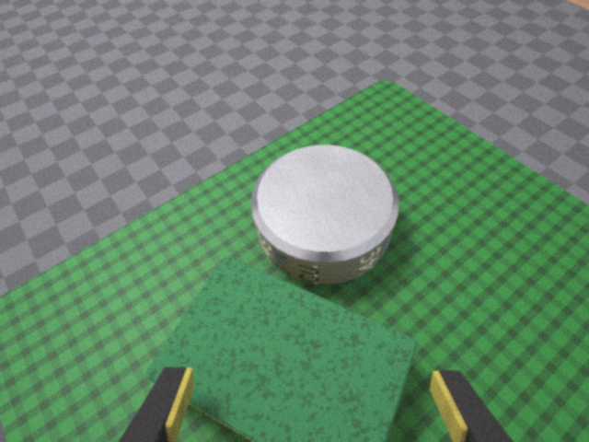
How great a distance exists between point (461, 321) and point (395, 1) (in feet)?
1.159

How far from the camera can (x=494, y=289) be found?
0.713 feet

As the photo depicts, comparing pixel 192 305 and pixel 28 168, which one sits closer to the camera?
pixel 192 305

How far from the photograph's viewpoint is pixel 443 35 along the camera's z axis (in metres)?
0.368

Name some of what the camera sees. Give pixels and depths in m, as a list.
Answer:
- sponge [287, 361]: 0.171 m
- can [324, 214]: 0.209 m

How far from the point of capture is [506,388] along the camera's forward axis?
188mm

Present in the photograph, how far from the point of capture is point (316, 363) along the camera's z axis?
170 mm

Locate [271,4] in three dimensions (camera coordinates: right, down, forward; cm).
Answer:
(-2.6, -23.7, 41.7)

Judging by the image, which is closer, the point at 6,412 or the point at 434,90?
the point at 6,412

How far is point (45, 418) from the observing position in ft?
0.622

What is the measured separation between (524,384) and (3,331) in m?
0.281

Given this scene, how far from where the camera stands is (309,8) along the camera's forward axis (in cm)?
40.8

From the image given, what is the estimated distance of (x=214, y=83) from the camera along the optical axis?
13.44 inches

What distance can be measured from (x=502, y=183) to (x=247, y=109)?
0.203 m

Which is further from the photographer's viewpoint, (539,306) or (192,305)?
(539,306)

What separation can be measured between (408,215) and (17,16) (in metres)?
0.480

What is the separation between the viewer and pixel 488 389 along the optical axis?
0.188 meters

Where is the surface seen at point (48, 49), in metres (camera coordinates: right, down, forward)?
(-0.249, -0.174, 0.385)
